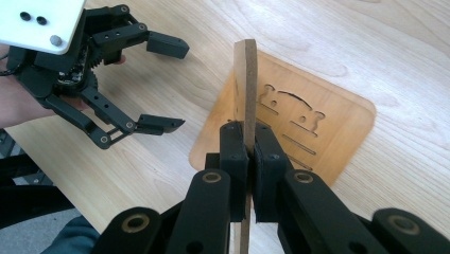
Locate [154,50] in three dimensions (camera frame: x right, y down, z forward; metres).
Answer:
(-0.072, -0.079, 0.237)

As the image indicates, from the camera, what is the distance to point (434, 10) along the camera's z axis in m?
0.188

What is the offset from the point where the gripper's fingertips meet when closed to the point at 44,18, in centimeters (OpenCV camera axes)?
(-11.3, -6.9, 2.0)

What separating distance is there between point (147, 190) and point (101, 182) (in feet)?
0.260

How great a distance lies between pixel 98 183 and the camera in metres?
0.322

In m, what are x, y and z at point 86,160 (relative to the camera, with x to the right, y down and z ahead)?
(-0.197, 0.048, 0.327)

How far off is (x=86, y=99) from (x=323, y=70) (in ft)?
0.689

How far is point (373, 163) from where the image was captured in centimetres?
20.8

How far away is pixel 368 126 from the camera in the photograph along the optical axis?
20.1 centimetres

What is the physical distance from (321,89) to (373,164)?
8.4cm

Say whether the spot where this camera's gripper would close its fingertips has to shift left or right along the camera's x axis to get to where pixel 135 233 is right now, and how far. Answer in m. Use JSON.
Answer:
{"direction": "left", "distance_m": 0.029}

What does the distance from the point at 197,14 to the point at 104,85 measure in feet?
0.513

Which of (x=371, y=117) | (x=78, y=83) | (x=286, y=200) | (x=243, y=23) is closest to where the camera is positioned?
(x=286, y=200)

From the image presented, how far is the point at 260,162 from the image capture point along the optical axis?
77 millimetres

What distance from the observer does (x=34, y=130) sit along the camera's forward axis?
0.361 m

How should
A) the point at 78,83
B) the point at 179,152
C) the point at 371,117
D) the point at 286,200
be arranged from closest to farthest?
the point at 286,200 → the point at 78,83 → the point at 371,117 → the point at 179,152

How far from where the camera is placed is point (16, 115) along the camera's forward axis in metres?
0.179

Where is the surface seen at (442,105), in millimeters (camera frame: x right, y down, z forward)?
(180, -18, 190)

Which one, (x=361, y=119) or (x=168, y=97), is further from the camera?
(x=168, y=97)

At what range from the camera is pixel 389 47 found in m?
0.199

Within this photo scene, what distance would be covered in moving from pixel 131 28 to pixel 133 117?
4.64 inches

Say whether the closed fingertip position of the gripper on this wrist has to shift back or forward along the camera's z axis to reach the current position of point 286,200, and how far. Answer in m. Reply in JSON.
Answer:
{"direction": "back", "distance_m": 0.043}

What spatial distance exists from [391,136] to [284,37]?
0.439 feet

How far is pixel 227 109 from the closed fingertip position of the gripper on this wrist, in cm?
13.3

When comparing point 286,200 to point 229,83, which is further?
point 229,83

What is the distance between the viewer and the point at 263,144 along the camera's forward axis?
8.6 centimetres

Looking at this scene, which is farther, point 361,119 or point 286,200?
point 361,119
